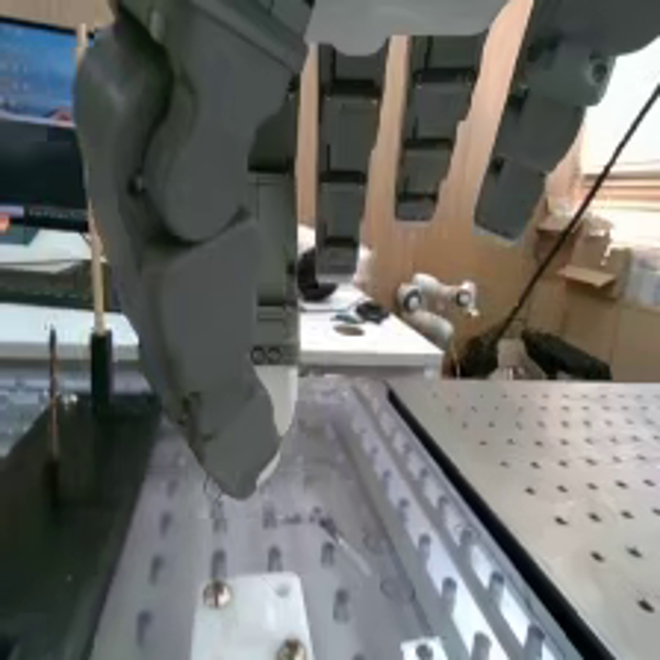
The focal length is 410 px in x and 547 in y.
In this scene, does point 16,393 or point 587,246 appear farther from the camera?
point 587,246

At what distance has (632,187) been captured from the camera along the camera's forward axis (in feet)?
9.035

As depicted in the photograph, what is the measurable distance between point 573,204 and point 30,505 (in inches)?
140.26

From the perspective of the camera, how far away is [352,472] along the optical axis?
24.8 cm

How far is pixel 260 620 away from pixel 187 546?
0.054 meters

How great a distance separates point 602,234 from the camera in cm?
281.3

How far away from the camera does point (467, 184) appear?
2.857 meters

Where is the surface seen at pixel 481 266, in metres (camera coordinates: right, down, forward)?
(1.102, -0.350, 3.015)

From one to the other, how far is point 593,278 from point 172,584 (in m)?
3.080

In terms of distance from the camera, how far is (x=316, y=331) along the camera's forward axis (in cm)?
76.0

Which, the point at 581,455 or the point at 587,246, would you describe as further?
the point at 587,246

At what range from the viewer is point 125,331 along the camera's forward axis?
2.089 feet

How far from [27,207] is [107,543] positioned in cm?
94.8

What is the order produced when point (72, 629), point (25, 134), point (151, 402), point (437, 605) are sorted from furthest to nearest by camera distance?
point (25, 134) → point (151, 402) → point (437, 605) → point (72, 629)

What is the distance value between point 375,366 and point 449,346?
2183mm

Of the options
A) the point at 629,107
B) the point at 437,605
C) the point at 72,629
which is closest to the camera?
the point at 72,629

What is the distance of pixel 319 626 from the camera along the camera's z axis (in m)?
0.155

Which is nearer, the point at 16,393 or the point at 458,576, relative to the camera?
the point at 458,576

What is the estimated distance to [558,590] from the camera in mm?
184

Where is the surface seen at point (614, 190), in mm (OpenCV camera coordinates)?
(2005, -749, 2865)

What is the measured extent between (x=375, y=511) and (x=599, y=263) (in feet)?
10.614

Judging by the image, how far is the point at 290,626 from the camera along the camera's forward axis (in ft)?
0.469

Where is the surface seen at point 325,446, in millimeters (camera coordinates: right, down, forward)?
(-6, 60, 272)
